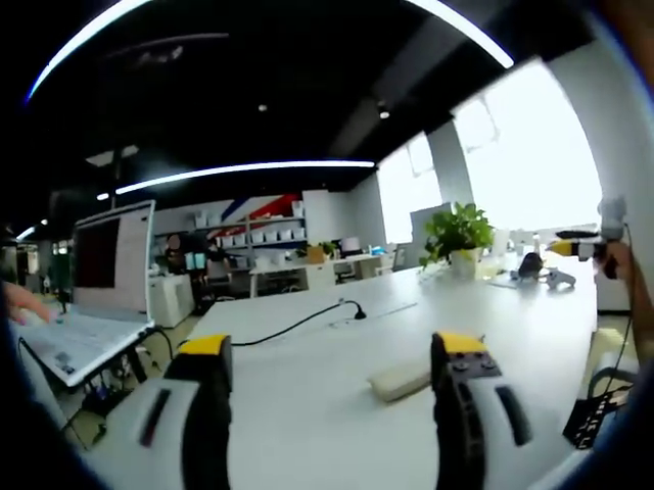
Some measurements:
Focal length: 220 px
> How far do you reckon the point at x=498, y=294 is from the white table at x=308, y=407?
about 65.7 centimetres
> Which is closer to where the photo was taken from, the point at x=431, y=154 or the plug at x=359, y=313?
the plug at x=359, y=313
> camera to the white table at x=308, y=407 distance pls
about 23.7 centimetres
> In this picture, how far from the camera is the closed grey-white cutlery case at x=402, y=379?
about 24.6 centimetres
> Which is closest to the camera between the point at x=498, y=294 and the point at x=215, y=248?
the point at x=498, y=294
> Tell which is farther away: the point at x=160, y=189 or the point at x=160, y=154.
the point at x=160, y=189
